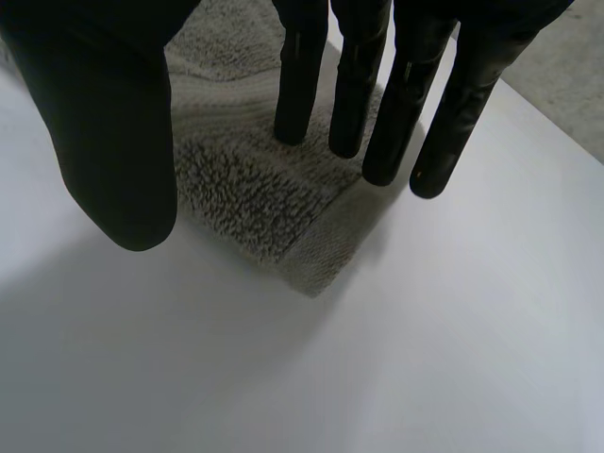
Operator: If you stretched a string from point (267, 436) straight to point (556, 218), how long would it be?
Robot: 12.5 in.
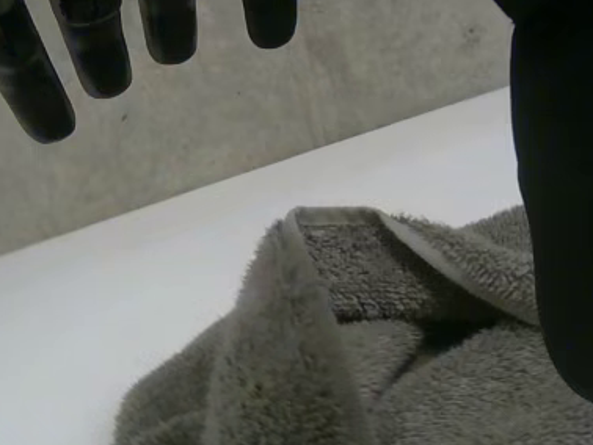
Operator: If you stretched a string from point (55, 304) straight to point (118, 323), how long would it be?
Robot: 3.9 in.
